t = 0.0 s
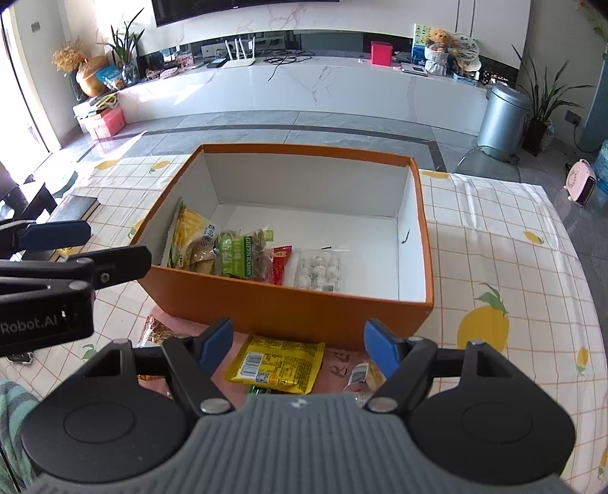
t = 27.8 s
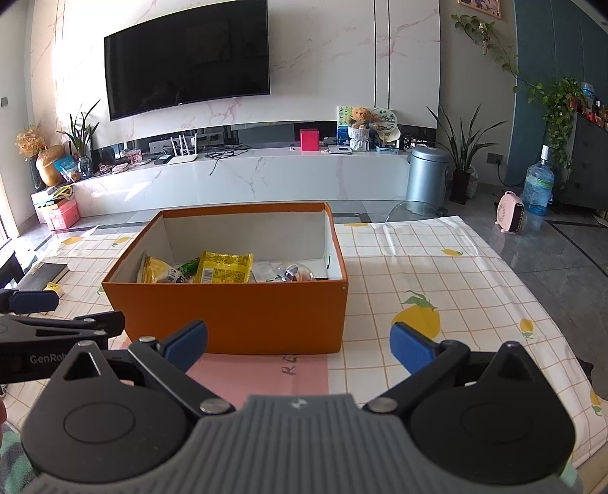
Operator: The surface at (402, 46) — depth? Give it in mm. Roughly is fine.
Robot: 1451
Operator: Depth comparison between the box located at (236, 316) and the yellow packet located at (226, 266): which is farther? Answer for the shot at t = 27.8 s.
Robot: yellow packet
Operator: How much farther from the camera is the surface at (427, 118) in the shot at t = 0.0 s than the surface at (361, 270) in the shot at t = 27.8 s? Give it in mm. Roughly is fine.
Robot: 922
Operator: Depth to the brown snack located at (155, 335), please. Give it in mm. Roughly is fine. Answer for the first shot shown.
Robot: 275
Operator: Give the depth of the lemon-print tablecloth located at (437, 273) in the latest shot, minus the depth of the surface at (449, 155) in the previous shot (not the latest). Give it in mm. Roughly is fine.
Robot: -766
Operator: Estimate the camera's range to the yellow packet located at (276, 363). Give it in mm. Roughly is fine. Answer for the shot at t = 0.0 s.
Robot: 268
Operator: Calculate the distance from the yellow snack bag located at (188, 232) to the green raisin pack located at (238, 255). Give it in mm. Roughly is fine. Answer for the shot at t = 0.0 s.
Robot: 72
